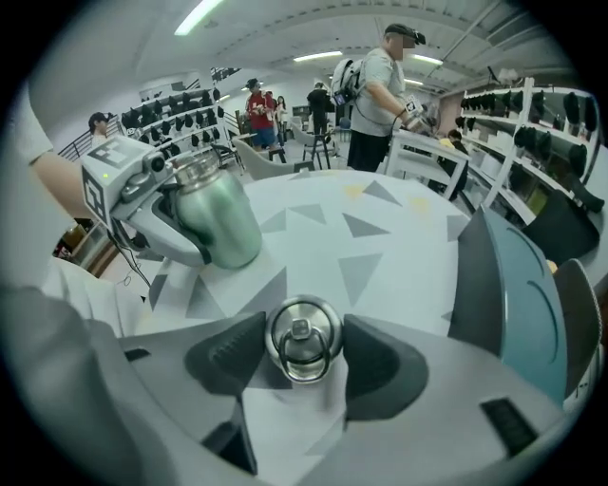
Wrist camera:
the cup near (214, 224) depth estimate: 115 mm
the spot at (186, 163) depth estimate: 85 mm
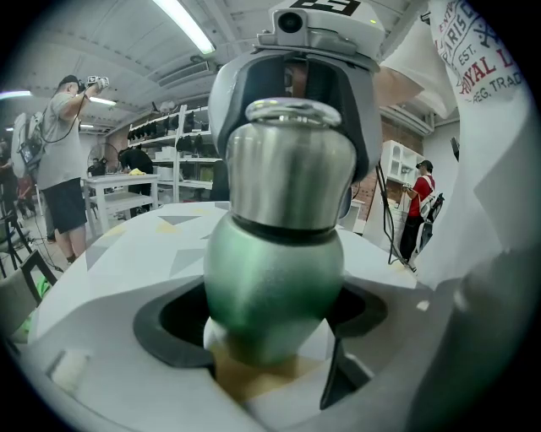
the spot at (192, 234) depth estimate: 222 mm
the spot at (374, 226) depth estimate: 1869 mm
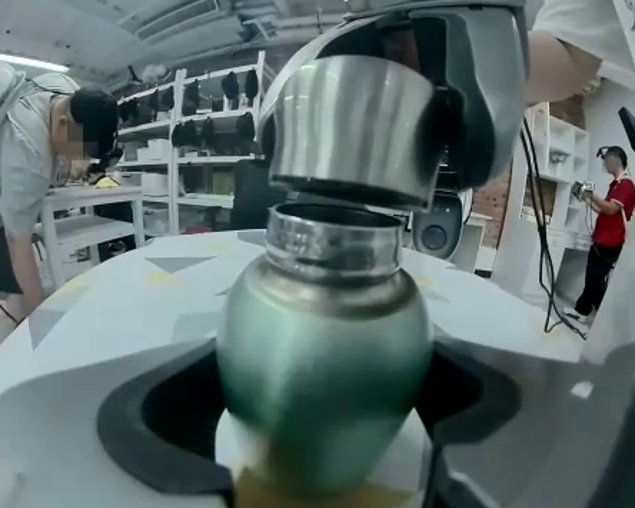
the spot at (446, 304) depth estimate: 245 mm
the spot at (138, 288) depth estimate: 213 mm
